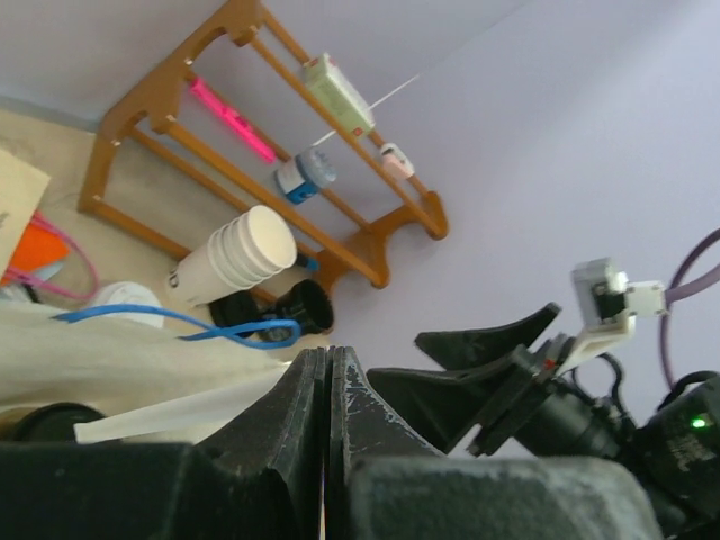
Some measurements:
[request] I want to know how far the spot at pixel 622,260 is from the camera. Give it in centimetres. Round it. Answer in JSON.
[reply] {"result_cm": 76}
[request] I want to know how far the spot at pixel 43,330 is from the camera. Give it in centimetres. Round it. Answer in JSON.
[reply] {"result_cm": 27}
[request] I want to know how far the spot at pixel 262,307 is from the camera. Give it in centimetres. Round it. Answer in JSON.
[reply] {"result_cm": 82}
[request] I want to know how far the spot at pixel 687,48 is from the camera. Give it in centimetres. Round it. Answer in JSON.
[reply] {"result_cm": 74}
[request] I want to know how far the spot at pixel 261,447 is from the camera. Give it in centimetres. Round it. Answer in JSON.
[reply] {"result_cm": 7}
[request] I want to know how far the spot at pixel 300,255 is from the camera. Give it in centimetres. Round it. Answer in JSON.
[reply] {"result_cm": 95}
